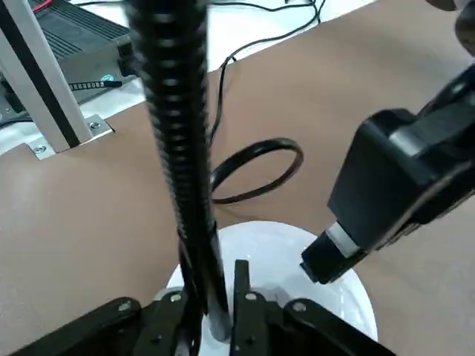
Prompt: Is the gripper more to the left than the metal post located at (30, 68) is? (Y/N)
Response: N

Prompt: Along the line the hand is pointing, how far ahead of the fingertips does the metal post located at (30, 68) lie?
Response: 10.5 cm

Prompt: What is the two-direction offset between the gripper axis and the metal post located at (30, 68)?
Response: 17.3 cm to the left; 13.6 cm up

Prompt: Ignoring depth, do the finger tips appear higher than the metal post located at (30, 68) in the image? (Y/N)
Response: N

